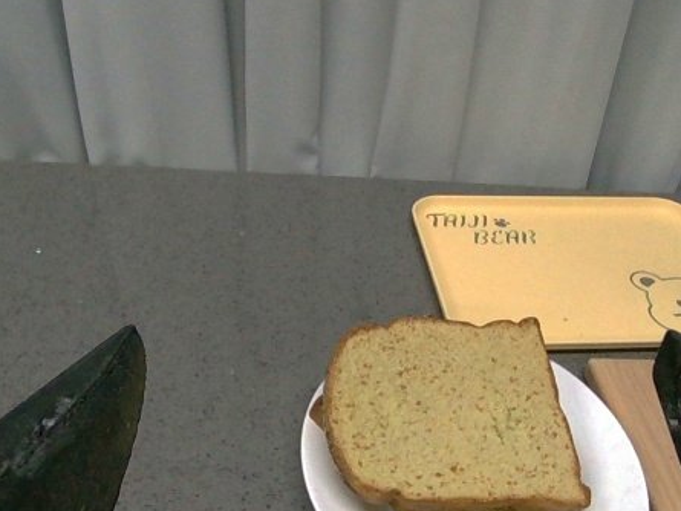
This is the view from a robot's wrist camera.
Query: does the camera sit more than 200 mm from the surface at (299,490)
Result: yes
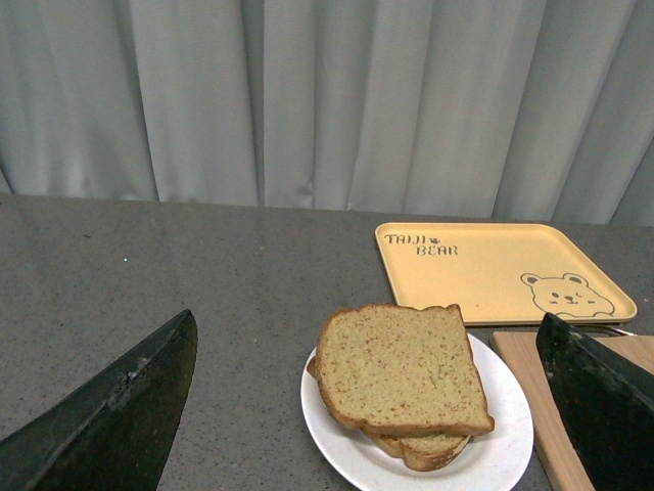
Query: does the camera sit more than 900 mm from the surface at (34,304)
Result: no
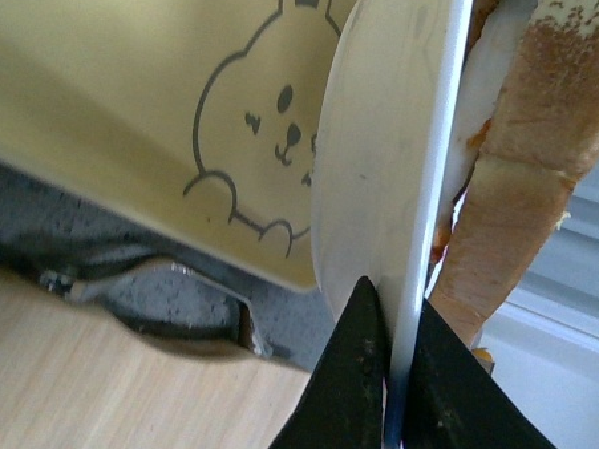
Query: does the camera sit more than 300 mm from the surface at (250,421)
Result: no
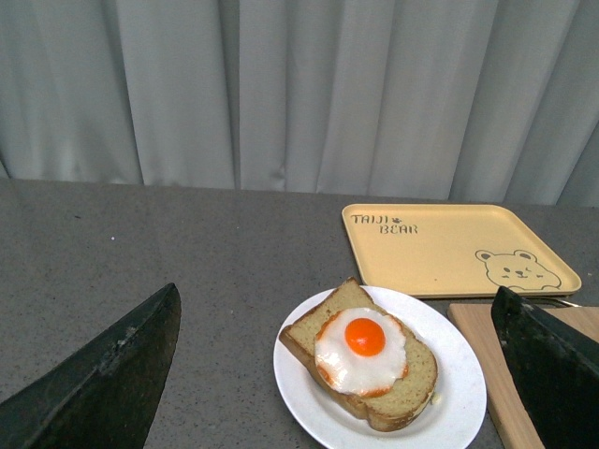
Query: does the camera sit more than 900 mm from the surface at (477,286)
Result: no
